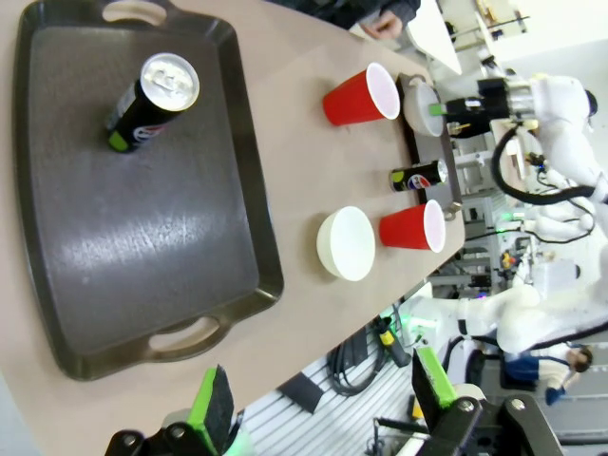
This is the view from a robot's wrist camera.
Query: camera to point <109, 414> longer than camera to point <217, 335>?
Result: no
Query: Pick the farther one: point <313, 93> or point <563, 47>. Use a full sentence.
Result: Between point <313, 93> and point <563, 47>, the greater distance from the camera belongs to point <563, 47>.
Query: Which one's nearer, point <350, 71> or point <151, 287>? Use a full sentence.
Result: Between point <151, 287> and point <350, 71>, the nearer to the camera turns out to be point <151, 287>.
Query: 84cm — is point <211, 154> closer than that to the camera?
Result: yes
